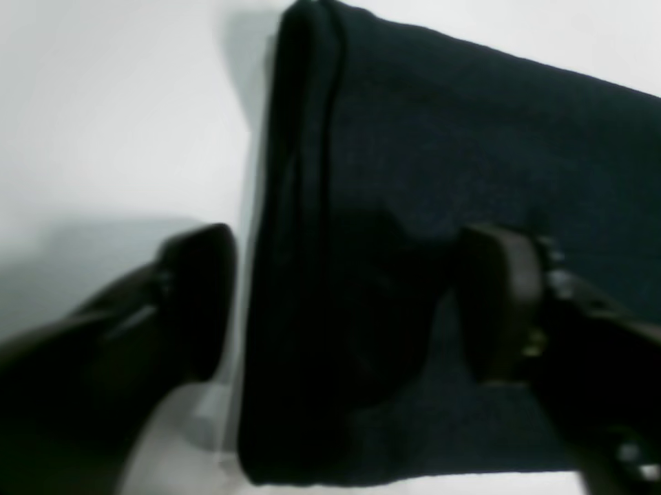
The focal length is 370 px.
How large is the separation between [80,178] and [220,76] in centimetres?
5.2

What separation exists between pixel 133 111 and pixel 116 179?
0.85 inches

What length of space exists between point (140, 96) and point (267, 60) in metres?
0.04

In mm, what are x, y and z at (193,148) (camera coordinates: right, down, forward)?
(-42, -31, 118)

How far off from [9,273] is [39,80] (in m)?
0.06

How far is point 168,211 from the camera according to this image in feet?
0.38

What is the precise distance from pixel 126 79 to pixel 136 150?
2.2 centimetres

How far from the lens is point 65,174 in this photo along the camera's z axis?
111mm

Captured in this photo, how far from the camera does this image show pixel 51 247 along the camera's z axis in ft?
0.35

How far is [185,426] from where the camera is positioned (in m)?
0.11

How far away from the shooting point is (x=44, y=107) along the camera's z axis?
11.2 centimetres

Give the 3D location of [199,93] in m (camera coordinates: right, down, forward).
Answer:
(-0.041, -0.048, 0.120)

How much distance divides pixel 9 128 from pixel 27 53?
0.076 ft

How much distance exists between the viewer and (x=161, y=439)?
113 millimetres

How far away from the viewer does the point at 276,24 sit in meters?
0.12

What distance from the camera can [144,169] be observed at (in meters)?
0.12

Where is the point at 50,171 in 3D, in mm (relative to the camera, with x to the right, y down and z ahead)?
(-79, -22, 110)

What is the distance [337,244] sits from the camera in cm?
10.5
